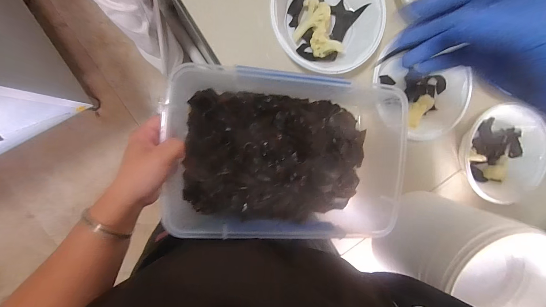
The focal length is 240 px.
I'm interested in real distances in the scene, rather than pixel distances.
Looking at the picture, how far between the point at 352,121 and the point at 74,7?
120.6 cm

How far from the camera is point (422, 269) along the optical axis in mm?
294

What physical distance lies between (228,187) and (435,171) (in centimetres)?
37.9

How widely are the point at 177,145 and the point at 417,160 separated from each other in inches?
16.25

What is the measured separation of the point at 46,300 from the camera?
0.713 ft

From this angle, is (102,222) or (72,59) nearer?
(102,222)

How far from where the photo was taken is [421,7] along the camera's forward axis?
0.577 feet

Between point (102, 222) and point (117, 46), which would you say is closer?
point (102, 222)

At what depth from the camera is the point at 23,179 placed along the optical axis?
1.054m

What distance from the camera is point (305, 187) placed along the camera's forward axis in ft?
1.170

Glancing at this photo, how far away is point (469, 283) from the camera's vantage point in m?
0.342

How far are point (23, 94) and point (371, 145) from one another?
905mm

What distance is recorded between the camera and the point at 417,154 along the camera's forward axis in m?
0.449

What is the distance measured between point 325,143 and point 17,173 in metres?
1.357

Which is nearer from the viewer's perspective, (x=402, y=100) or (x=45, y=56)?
(x=402, y=100)

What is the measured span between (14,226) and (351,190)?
152.1 cm

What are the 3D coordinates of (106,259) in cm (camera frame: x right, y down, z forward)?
(-16.3, 10.4, 23.9)

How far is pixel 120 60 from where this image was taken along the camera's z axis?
1088 millimetres

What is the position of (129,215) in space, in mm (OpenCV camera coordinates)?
(-151, 65, 256)

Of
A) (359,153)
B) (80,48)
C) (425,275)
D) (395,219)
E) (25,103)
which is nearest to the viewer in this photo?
(425,275)

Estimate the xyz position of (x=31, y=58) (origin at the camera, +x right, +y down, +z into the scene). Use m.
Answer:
(-0.734, -0.290, 0.739)

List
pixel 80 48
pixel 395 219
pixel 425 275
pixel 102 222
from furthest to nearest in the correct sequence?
pixel 80 48 → pixel 395 219 → pixel 425 275 → pixel 102 222

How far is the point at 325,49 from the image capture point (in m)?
0.366
